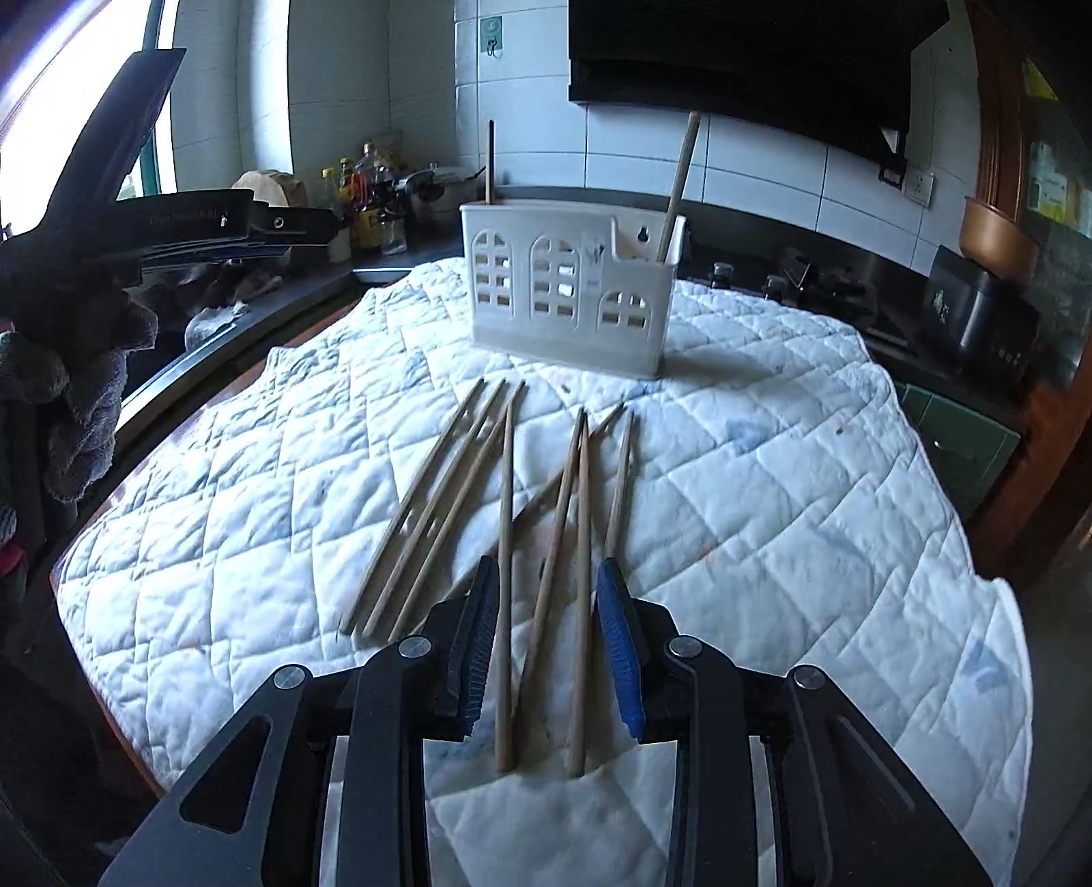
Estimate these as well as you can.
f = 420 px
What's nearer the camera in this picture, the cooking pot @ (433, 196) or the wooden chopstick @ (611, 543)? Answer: The wooden chopstick
